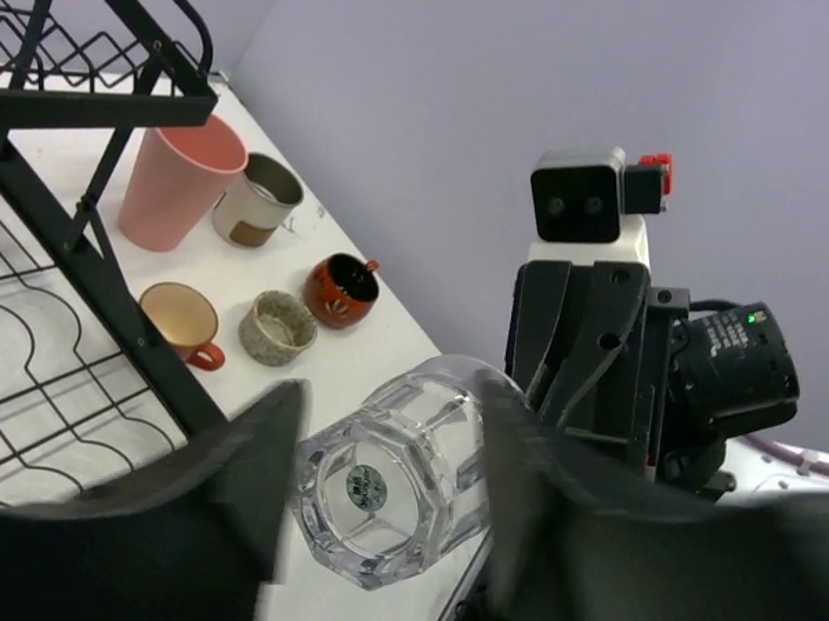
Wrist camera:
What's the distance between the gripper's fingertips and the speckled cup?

Around 437 millimetres, I'd say.

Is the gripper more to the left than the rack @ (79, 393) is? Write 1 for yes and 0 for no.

0

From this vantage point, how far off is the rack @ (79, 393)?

Its depth is about 406 millimetres.

